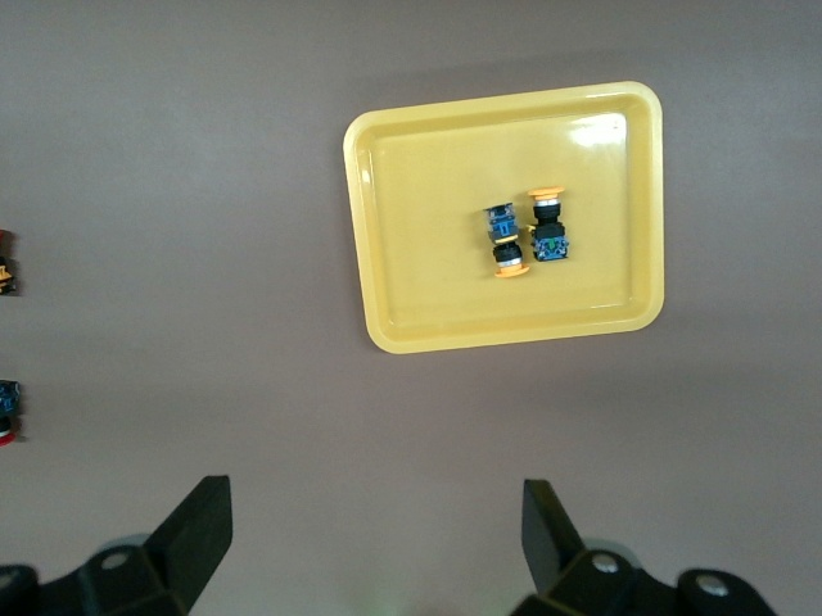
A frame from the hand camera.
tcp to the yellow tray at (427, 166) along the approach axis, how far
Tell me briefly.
41.3 cm from the fingertips.
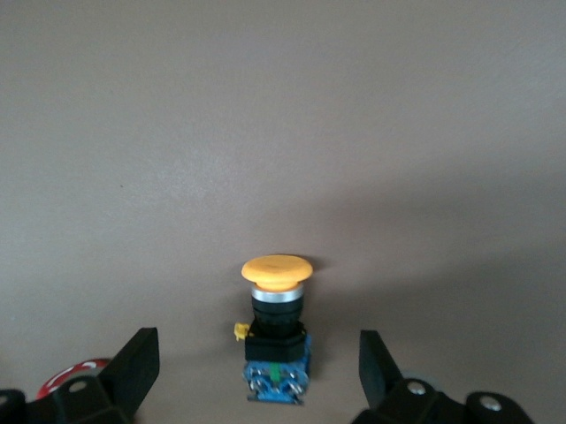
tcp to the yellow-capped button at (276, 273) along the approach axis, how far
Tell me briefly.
2.4 cm from the fingertips.
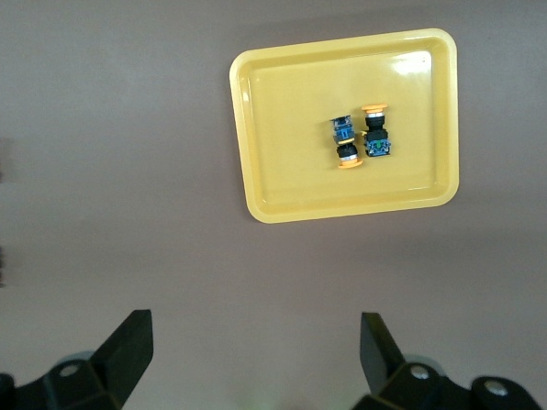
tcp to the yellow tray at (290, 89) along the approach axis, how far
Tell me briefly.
41.3 cm from the fingertips.
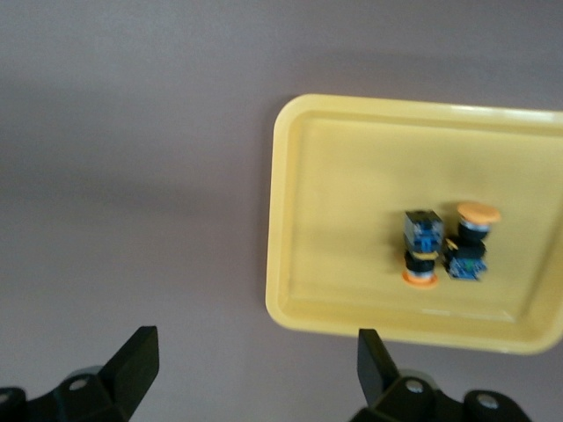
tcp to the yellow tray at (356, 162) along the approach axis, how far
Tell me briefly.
20.3 cm from the fingertips.
